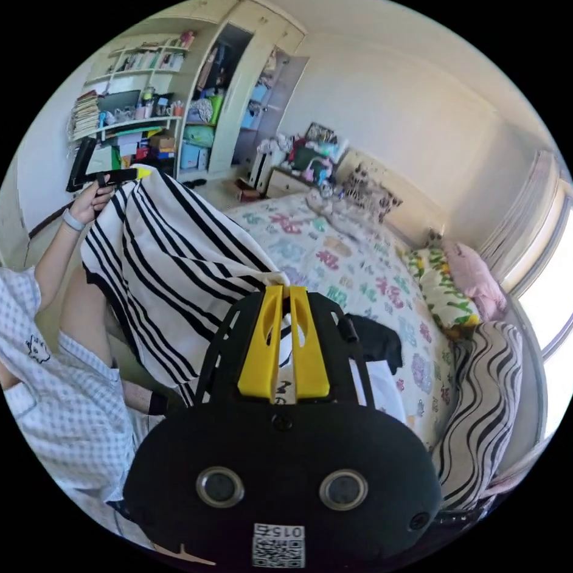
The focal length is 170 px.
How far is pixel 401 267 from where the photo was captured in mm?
1107

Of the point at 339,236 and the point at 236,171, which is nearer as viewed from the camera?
the point at 339,236

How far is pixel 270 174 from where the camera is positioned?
1724mm

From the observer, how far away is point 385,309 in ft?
2.280

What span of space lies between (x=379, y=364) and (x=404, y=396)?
0.965 ft

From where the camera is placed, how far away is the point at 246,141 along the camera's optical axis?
199.3 cm

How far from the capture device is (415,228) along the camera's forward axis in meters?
1.599

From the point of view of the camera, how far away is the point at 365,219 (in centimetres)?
138.4

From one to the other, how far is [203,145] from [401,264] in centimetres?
248.0

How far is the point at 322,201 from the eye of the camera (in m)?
1.272

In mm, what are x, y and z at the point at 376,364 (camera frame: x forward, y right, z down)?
(344, 211, 182)

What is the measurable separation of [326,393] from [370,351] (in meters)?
0.486

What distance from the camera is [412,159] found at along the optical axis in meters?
1.267

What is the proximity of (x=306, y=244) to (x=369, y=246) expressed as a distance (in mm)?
587

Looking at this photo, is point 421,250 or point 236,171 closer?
point 421,250

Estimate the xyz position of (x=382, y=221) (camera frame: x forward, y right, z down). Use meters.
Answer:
(1.630, 1.047, -0.716)

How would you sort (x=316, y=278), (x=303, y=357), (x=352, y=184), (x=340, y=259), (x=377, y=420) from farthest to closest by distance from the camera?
(x=352, y=184), (x=340, y=259), (x=316, y=278), (x=303, y=357), (x=377, y=420)

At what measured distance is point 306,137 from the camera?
1.686 m

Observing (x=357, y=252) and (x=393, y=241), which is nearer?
(x=357, y=252)

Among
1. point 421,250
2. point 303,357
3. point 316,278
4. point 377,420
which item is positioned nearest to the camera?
point 377,420

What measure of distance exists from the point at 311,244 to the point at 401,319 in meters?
0.572

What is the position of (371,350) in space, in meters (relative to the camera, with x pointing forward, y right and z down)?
(0.459, 0.257, 0.190)

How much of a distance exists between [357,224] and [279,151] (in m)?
1.230
